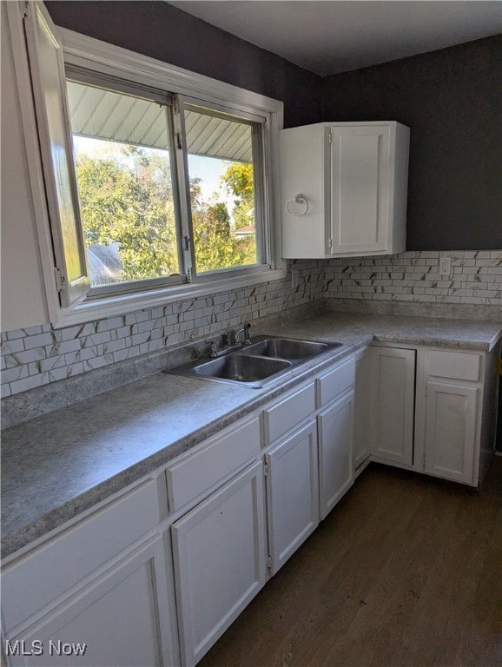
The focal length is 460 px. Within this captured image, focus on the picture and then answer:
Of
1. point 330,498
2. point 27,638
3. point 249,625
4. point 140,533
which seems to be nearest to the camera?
point 27,638

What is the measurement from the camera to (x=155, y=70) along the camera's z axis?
1.90 metres

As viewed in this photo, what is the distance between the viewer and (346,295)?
3.25 meters

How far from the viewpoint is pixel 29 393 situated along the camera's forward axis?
1.54 m

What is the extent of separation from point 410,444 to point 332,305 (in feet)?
3.74

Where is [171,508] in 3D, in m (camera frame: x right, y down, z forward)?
(-0.24, 0.52, 1.36)

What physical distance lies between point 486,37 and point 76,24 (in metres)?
2.18

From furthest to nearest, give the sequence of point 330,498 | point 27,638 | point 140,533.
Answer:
1. point 330,498
2. point 140,533
3. point 27,638

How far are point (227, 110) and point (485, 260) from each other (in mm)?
1722

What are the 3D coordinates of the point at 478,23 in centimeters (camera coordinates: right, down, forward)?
(116, -158, 233)

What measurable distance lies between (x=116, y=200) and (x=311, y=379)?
1.12 meters

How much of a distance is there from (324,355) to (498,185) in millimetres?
1520

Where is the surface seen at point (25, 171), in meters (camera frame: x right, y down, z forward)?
(-0.51, -0.36, 1.03)

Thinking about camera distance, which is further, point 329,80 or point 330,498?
point 329,80

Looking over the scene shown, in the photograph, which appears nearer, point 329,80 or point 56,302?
point 56,302

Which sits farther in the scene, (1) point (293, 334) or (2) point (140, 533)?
(1) point (293, 334)

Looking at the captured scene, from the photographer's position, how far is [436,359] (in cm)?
245

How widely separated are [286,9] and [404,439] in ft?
7.46

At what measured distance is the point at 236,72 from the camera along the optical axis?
7.66 ft

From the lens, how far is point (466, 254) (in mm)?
2781

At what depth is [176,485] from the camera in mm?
1360

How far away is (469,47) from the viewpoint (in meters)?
2.58

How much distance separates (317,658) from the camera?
5.30 ft
